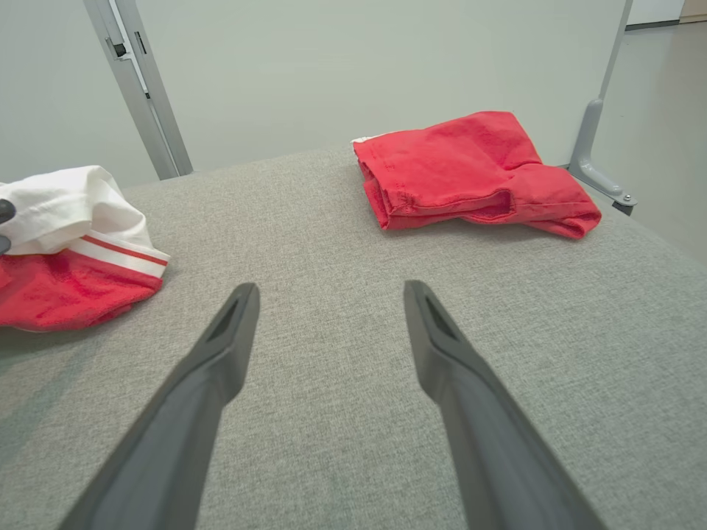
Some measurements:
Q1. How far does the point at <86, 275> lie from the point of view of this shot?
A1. 20.4 cm

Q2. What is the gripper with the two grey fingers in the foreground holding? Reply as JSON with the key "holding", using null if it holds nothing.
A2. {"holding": null}

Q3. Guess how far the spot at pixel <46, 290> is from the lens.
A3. 19.2 cm

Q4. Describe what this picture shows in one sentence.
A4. A gripper's two grey fingers reach over a grey fabric-like surface with a folded red cloth item at the back right and a red and white cloth item at the left, in front of pale panels.

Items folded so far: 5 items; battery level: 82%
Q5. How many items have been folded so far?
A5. 5 items

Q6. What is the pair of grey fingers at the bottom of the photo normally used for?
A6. Gripping and picking things up

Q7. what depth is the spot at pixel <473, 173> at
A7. 27.9 cm

